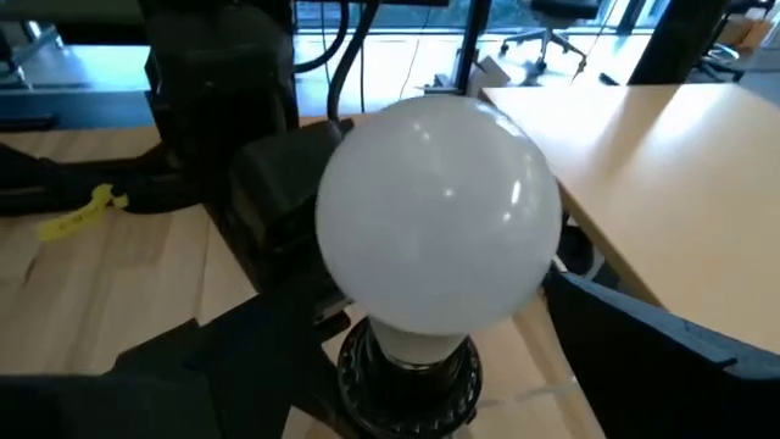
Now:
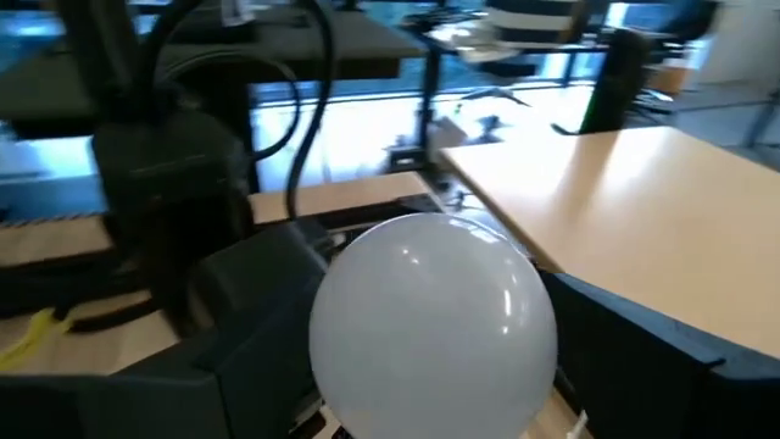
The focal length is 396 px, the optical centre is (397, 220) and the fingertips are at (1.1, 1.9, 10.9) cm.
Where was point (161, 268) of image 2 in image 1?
[207, 160]
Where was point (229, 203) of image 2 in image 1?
[275, 100]
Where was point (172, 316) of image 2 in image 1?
[215, 210]
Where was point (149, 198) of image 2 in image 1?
[202, 83]
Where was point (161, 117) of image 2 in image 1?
[214, 7]
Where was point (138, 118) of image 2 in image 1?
[192, 9]
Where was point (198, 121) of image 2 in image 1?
[249, 13]
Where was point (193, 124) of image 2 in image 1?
[244, 17]
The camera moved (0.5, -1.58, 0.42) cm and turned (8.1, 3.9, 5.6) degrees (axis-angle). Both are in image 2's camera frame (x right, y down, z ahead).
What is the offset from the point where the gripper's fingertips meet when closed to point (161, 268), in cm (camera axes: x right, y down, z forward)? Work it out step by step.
Match in image 1: (207, 160)
Lens distortion: small
Without the rotation = (207, 160) rotated by (-8.1, -3.9, -5.6) degrees = (172, 236)
Disparity in y = 236 - 268 = -32 px
Pixels from centre = 236 - 220 = 16 px
Depth = (focal length * move down - pixels from centre * move ahead) / disparity = (396 * (-1.58) - 16 * 0.42) / (-32) = (-625.68 - 6.72) / (-32) = -632.4 / (-32) = 19.8 cm
Right of the camera = (x - centre x) * depth / focal length = (161 - 397) * 19.8 / 396 = -11.8 cm
Down from the camera = (y - centre y) * depth / focal length = (268 - 220) * 19.8 / 396 = 2.4 cm
Offset = (right, down, depth) - fingertips = (-11.8, 2.4, 19.8) - (1.1, 1.9, 10.9) = (-12.9, 0.5, 8.9) cm
Would the fingertips close on that exact spot? no
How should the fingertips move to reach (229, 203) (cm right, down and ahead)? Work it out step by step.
Match in image 1: (275, 100)
Lens distortion: small
Without the rotation = (275, 100) rotated by (-8.1, -3.9, -5.6) degrees = (241, 170)
Disparity in y = 170 - 203 = -33 px
Pixels from centre = 170 - 220 = -50 px
Depth = (focal length * move down - pixels from centre * move ahead) / disparity = (396 * (-1.58) - (-50) * 0.42) / (-33) = (-625.68 - (-21)) / (-33) = -604.68 / (-33) = 18.3 cm
Right of the camera = (x - centre x) * depth / focal length = (229 - 397) * 18.3 / 396 = -7.8 cm
Down from the camera = (y - centre y) * depth / focal length = (203 - 220) * 18.3 / 396 = -0.8 cm
Offset = (right, down, depth) - fingertips = (-7.8, -0.8, 18.3) - (1.1, 1.9, 10.9) = (-8.9, -2.7, 7.4) cm
Would the fingertips close on that exact spot? no
